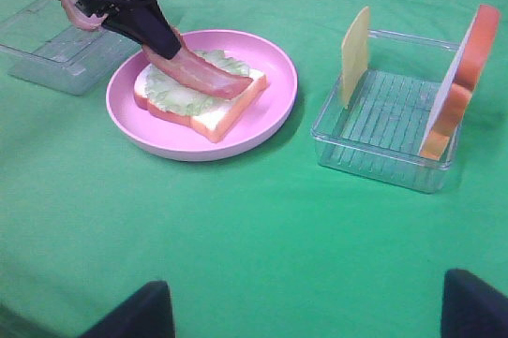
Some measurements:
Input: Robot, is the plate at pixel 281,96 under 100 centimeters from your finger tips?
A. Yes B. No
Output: A.
